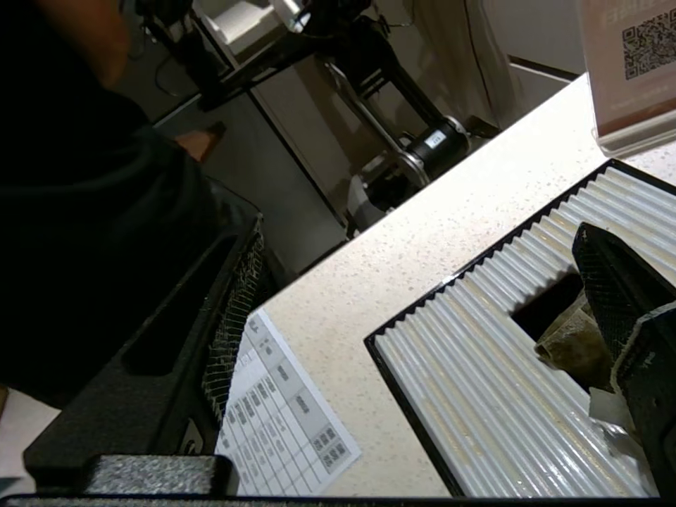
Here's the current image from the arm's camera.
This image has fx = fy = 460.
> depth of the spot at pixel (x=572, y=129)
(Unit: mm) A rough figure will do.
425 millimetres.
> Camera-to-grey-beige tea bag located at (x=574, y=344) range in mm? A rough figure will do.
138 millimetres.
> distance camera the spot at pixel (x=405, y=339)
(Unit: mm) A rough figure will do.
179 millimetres.
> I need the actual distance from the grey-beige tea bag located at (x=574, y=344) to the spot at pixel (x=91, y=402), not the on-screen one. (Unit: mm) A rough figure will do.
129 millimetres.
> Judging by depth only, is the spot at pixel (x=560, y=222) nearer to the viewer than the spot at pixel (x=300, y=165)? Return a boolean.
True
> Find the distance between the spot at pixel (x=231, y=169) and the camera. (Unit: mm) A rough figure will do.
1654 millimetres.
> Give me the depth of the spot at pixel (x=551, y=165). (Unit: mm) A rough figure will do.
409 millimetres.
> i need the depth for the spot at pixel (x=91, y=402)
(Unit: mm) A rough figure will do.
79 millimetres.
